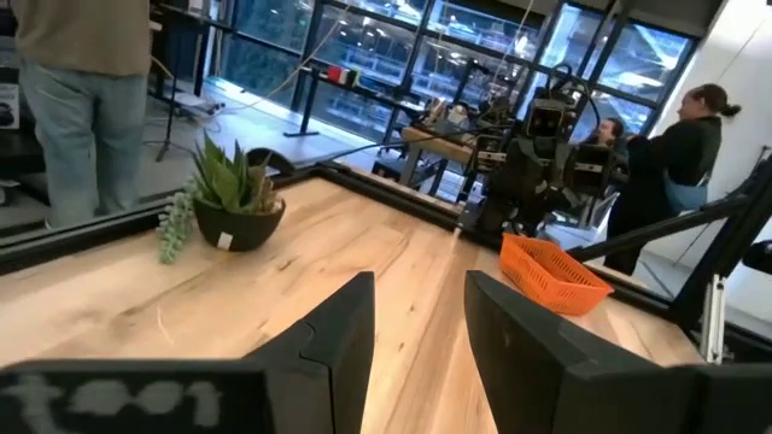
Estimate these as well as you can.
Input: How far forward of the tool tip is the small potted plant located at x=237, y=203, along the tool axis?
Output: approx. 29.8 cm
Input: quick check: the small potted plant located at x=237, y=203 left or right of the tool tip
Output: left
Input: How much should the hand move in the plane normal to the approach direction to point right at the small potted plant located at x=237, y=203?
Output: left by 17.2 cm and down by 6.8 cm
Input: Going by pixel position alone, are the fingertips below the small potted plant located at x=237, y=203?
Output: yes
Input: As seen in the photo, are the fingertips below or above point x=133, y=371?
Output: above
